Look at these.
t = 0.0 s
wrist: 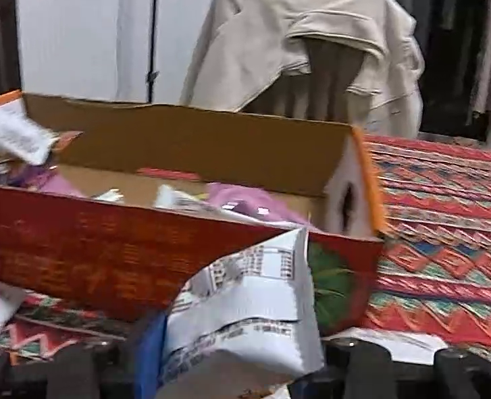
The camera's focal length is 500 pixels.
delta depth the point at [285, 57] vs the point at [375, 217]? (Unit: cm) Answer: 91.6cm
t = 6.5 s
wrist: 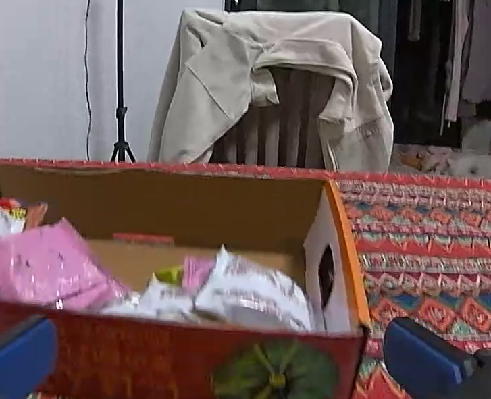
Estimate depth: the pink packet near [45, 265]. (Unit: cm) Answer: 29.4cm
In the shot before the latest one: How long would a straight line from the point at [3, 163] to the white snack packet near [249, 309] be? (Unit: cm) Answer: 24.1cm
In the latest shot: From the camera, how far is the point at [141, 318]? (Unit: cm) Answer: 21.2cm
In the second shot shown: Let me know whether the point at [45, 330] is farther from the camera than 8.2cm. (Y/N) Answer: Y
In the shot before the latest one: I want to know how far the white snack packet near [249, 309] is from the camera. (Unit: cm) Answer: 11.6cm
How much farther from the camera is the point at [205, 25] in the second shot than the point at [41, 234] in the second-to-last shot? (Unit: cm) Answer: 89.4cm
